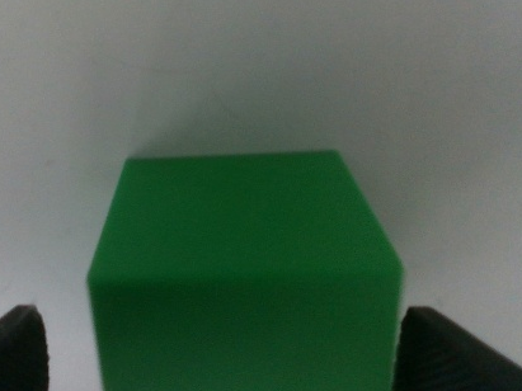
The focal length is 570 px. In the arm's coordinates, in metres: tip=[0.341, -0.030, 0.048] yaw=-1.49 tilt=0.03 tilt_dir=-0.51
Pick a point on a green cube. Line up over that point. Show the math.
Green cube: at (241, 284)
Spot straight below the gripper: (218, 352)
Error right in the picture ≈ 0.003 m
Error up in the picture ≈ 0.026 m
Picture right, in the arm's axes = (cos(yaw), sin(yaw)) = (cos(-1.49), sin(-1.49)) = (0.081, -0.997)
Picture up, in the arm's axes = (-sin(yaw), cos(yaw)) = (0.997, 0.081)
Move = error right × picture right + error up × picture up = 0.003 × (0.081, -0.997) + 0.026 × (0.997, 0.081) = (0.026, -0.001) m
Goal = tip + move = (0.341, -0.030) + (0.026, -0.001) = (0.367, -0.031) m
Length of the move = √(0.026² + (-0.001)²) = 0.026 m
Lined up before moving (within 0.02 m)? 0.026 ≥ 0.02, so no
